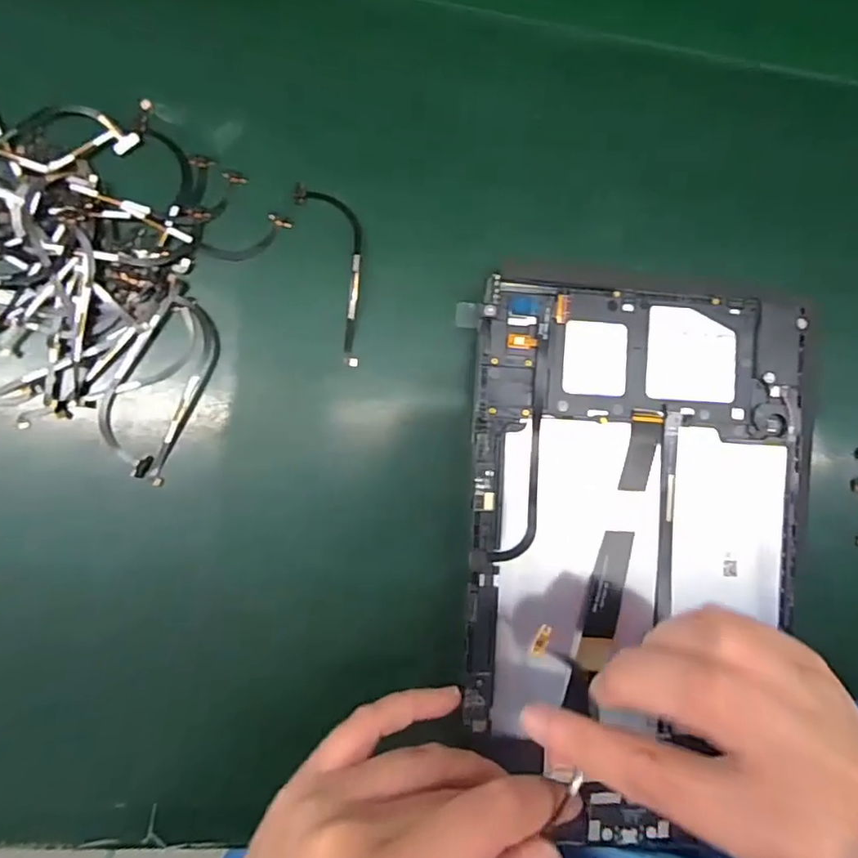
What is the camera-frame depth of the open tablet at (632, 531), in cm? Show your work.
Edge pixels: (632, 288), (632, 846)
Physical size across the view ~ 24.9 cm
Size in pixels = 846 - 288 = 558 px
Focal length ~ 570 px
Distance from the camera = focal length * physical size / size in pixels = 570 * 24.9 / 558 = 25.4 cm
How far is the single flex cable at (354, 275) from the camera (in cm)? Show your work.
Edge pixels: (299, 185), (356, 366)
Physical size across the view ~ 8.7 cm
Size in pixels = sqrt((356 - 299)**2 + (366 - 185)**2) = 190 px
Distance from the camera = focal length * physical size / size in pixels = 570 * 8.7 / 190 = 26.1 cm
